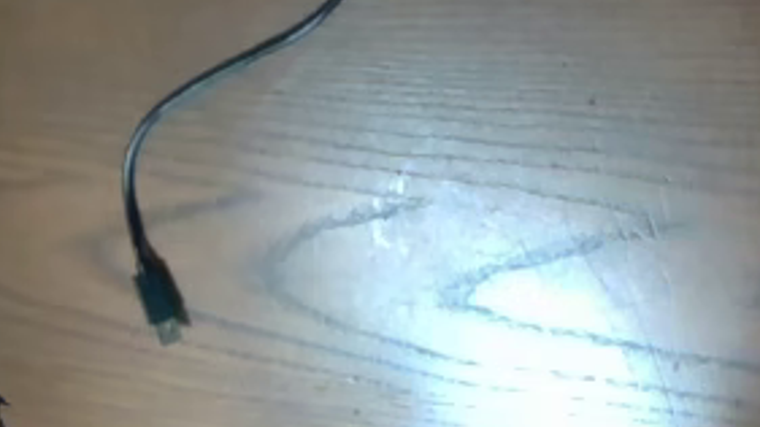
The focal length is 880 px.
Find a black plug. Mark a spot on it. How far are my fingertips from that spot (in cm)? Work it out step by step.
Where the fingertips would meet: at (379, 417), depth ≈ 9.5 cm
Black plug: at (158, 290), depth ≈ 44.7 cm
Forward = object depth − fingertip depth = 44.7 − 9.5 = 35.2 cm
Right of the fingertips ≈ -11.4 cm
Down from the fingertips ≈ 6.5 cm
Straight-line distance = √(forward² + right² + down²) = √(35.2² + (-11.4)² + 6.5²) = 37.6 cm
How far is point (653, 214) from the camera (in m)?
0.38
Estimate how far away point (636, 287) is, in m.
0.39
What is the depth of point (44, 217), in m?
0.46
